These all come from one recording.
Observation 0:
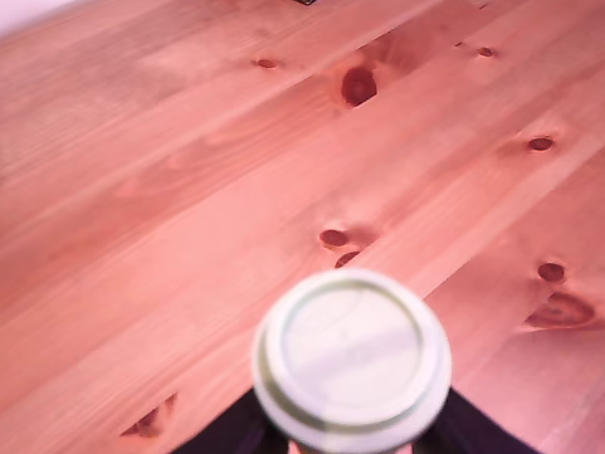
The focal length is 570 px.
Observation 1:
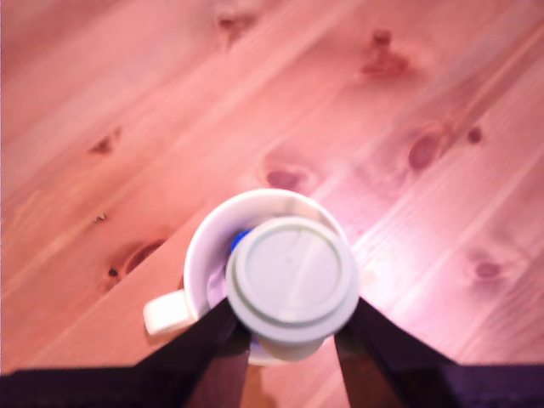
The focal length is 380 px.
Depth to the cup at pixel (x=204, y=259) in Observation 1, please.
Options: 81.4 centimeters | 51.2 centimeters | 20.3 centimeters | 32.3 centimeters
20.3 centimeters
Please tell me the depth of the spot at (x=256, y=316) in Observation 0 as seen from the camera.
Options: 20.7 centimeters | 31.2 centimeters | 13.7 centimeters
31.2 centimeters
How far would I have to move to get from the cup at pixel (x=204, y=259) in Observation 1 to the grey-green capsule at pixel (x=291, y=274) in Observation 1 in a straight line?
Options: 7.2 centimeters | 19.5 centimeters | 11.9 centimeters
11.9 centimeters
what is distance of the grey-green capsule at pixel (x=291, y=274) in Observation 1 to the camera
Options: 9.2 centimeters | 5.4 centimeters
9.2 centimeters
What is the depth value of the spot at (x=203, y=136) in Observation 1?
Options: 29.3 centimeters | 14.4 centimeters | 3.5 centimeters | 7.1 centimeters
29.3 centimeters
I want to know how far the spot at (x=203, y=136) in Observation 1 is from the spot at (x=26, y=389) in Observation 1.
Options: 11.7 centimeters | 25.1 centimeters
25.1 centimeters
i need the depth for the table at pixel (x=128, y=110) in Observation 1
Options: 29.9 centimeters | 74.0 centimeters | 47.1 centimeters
29.9 centimeters
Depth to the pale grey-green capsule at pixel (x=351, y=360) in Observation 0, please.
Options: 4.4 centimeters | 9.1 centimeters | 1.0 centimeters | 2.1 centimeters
9.1 centimeters
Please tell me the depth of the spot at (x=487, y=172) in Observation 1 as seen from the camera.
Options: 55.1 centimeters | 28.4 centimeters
28.4 centimeters
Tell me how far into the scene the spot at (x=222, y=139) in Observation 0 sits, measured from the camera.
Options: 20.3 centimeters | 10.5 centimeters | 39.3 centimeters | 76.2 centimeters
39.3 centimeters
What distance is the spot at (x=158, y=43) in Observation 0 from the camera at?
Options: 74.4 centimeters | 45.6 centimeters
45.6 centimeters
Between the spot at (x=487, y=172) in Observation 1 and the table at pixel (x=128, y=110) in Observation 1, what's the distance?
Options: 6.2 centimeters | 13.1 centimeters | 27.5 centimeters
27.5 centimeters
